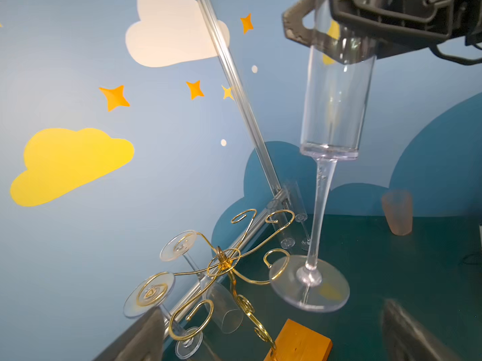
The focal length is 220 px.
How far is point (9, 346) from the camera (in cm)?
42.0
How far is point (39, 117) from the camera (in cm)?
45.6
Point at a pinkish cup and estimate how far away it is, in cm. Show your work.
Location: (397, 212)
Edges: (396, 189), (397, 235)
Size in pixels = √((397 − 396)² + (235 − 189)²) = 46 px
Actual size ≈ 13.1 cm
Depth = focal length × actual size / size in pixels = 220 × 13.1 / 46 = 62.7 cm
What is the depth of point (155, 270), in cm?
63.4
